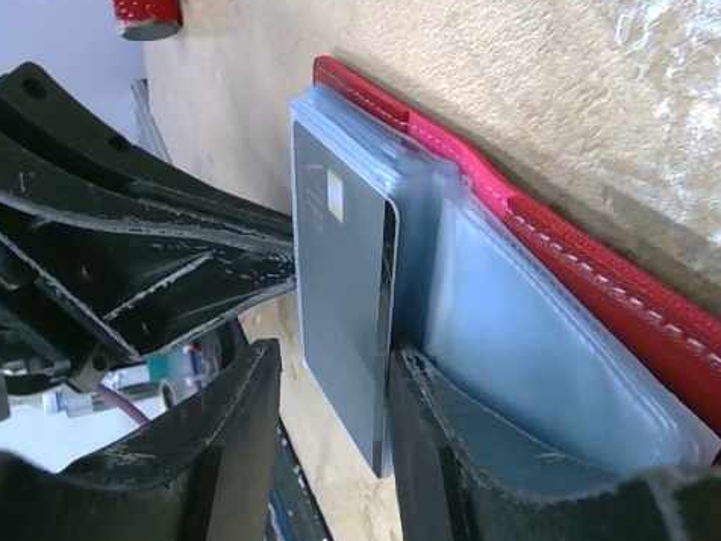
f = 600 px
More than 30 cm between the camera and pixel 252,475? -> No.
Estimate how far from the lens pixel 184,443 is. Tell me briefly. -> Maybe 8.1 cm.
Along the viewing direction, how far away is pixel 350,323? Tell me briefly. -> Roughly 15.2 cm from the viewpoint.
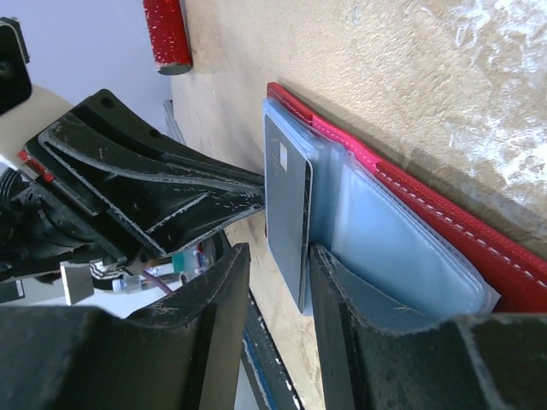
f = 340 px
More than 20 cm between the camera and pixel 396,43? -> No.
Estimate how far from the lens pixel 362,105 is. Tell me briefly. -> Maybe 11.9 cm.
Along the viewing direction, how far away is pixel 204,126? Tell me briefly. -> Roughly 37.1 cm from the viewpoint.
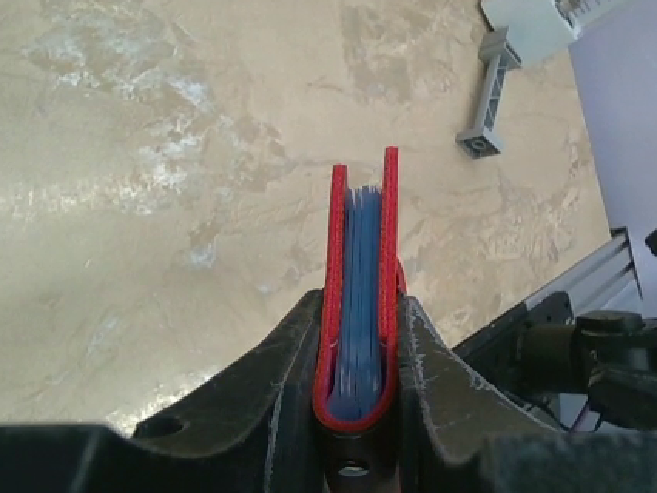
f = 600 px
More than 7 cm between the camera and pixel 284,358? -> Yes.
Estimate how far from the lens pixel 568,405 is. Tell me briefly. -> Maybe 56.5 cm.
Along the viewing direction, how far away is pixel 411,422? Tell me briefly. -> Roughly 7.4 cm from the viewpoint.
